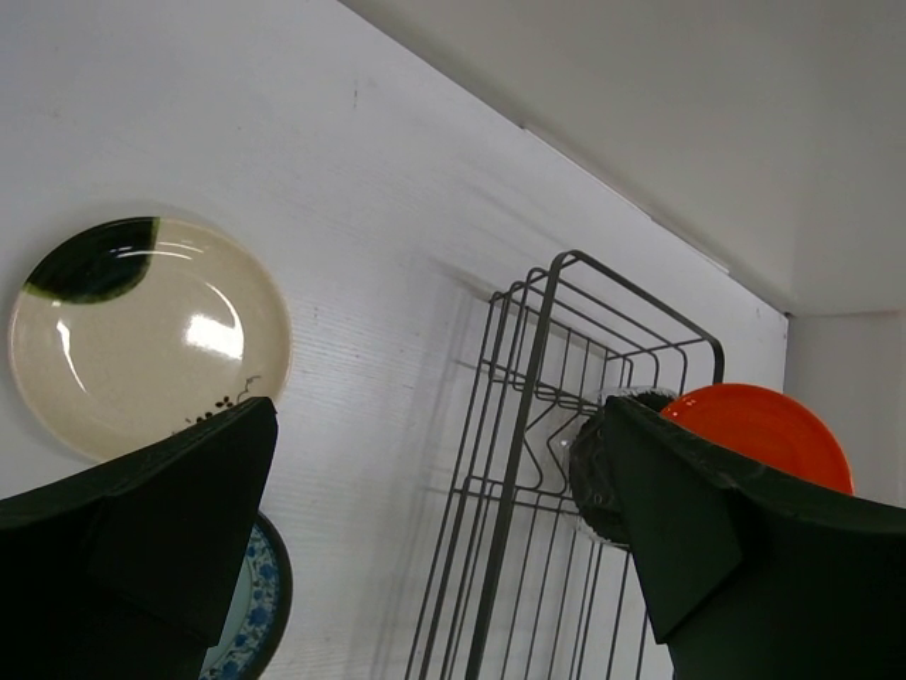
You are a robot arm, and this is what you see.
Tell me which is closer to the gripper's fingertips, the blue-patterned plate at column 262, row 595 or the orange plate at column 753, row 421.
The blue-patterned plate
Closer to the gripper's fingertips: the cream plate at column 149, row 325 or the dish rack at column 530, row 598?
The cream plate
